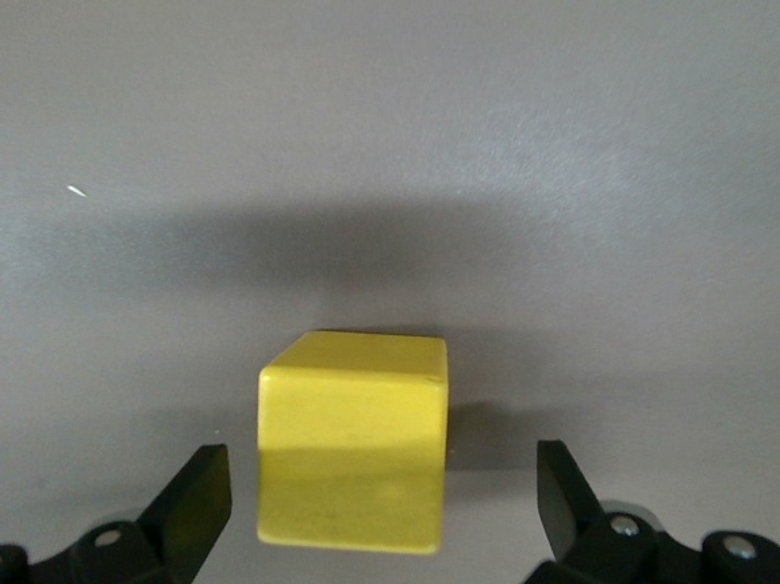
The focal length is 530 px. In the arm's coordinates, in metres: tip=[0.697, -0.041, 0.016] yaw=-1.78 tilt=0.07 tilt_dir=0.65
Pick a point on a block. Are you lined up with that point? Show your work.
Block: at (354, 454)
Spot straight below the gripper: (383, 452)
Error right in the image ≈ -0.005 m
Error up in the image ≈ 0.010 m
Image right, in the arm's axes = (cos(yaw), sin(yaw)) = (cos(-1.78), sin(-1.78)) = (-0.208, -0.978)
Image up, in the arm's axes = (-sin(yaw), cos(yaw)) = (0.978, -0.208)
Move = error right · image right + error up · image up = -0.005 · (-0.208, -0.978) + 0.010 · (0.978, -0.208) = (0.011, 0.003) m
Goal = tip + move = (0.697, -0.041) + (0.011, 0.003) = (0.708, -0.038) m
Distance to move = √(0.011² + 0.003²) = 0.011 m
Lined up (within 0.02 m)? 0.011 < 0.02, so yes
